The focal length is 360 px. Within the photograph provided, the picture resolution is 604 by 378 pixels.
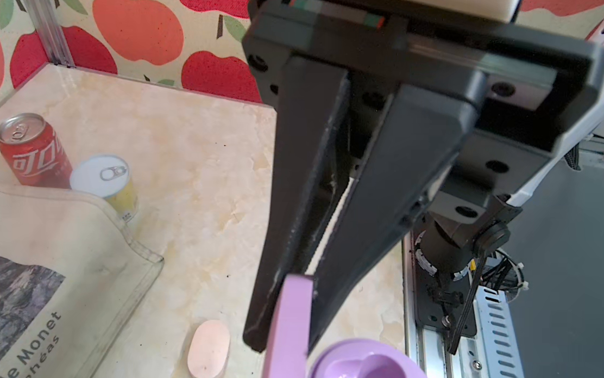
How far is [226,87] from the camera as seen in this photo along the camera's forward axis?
756mm

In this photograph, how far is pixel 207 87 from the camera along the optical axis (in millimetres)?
763

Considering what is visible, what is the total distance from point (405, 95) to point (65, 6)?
837 millimetres

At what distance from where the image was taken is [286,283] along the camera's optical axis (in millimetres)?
98

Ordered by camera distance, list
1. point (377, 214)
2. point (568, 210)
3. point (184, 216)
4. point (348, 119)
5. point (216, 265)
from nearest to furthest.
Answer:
1. point (377, 214)
2. point (348, 119)
3. point (216, 265)
4. point (184, 216)
5. point (568, 210)

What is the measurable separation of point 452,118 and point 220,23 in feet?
2.147

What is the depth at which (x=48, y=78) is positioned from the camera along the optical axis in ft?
2.204

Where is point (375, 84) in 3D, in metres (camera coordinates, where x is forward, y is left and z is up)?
(0.111, -0.021, 0.029)

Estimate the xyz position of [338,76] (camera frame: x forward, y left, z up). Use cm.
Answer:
(11.1, -1.0, 3.1)

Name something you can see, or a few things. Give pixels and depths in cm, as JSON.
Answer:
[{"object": "small yellow tin", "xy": [111, 191], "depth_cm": 44.2}]

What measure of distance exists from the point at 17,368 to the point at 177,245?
213 mm

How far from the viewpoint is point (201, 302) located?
0.433 meters

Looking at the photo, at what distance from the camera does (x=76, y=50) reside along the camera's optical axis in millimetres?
757

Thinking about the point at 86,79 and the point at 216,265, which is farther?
the point at 86,79

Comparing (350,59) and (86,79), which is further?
(86,79)

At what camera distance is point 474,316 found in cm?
47.6

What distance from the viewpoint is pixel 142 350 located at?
15.25 inches

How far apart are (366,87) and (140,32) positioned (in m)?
0.732
